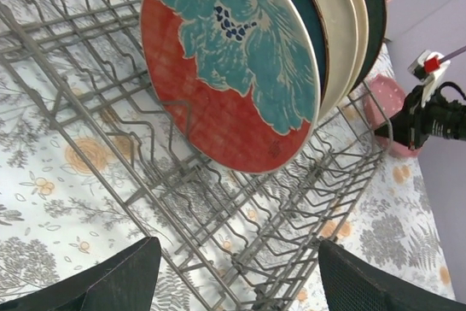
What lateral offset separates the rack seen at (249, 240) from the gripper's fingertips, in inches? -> It's 0.5 inches right.
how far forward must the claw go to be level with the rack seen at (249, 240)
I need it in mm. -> Estimated 159 millimetres.
